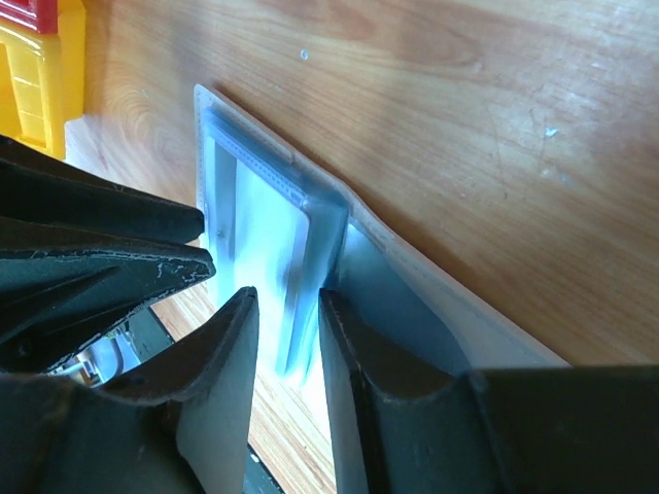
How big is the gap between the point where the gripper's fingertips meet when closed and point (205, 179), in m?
0.068

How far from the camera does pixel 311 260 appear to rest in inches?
5.53

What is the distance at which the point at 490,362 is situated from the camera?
0.110m

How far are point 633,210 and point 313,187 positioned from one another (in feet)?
0.255

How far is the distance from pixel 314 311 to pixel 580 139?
0.099 m

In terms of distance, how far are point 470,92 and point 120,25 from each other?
0.190 m

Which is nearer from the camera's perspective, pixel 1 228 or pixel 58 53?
pixel 1 228

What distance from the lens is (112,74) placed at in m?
0.238

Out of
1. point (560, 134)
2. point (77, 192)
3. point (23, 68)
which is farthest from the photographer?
point (23, 68)

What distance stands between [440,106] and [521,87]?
18mm

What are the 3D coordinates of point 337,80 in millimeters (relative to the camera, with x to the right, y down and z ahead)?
(2, -44, 116)

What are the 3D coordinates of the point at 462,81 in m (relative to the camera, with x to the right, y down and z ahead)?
(0.027, -0.033, 0.091)

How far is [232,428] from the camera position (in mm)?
83

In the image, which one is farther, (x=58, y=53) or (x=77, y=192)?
(x=58, y=53)

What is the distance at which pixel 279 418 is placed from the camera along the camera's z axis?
0.231 m

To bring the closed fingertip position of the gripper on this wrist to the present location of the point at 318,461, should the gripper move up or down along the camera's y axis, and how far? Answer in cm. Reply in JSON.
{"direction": "down", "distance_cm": 8.6}

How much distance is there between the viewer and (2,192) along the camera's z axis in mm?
141

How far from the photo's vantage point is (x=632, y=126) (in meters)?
0.074

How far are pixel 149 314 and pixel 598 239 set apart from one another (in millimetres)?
347

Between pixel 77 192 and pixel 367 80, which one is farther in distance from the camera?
pixel 77 192

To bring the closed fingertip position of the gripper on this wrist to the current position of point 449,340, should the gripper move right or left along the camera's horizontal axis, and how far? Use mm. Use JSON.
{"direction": "right", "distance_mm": 49}

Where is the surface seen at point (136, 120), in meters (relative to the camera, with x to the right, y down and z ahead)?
(-0.106, -0.069, 0.233)

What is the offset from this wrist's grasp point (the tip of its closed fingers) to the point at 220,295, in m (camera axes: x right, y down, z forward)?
(-0.037, 0.008, 0.073)

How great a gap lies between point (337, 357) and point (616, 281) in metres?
0.056

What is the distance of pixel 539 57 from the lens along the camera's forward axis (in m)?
0.080

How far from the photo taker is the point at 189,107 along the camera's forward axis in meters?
0.183

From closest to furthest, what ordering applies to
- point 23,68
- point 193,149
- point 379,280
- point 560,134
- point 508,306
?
point 560,134
point 508,306
point 379,280
point 193,149
point 23,68
